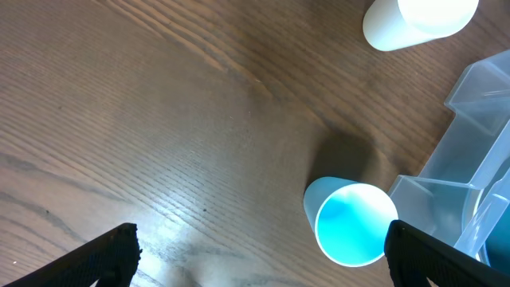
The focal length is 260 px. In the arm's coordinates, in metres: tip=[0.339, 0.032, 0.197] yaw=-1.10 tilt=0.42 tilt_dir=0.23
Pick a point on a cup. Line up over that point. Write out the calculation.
Cup: pixel (404, 23)
Where the gripper would land: (236, 163)
Gap right in the picture ≈ 0.143 m
Gap up in the picture ≈ 0.133 m
Picture right, in the arm's axes = (cos(yaw), sin(yaw)) = (cos(-1.10), sin(-1.10)) = (0.454, -0.891)
Picture up, in the arm's axes = (-sin(yaw), cos(yaw)) = (0.891, 0.454)
Move = gap right × picture right + gap up × picture up = 0.143 × (0.454, -0.891) + 0.133 × (0.891, 0.454) = (0.183, -0.067) m
New position = tip + move = (0.339, 0.032) + (0.183, -0.067) = (0.522, -0.035) m
Length of the move = √(0.183² + (-0.067)²) = 0.195 m
Lined up before the move (within 0.02 m)? 0.195 ≥ 0.02, so no
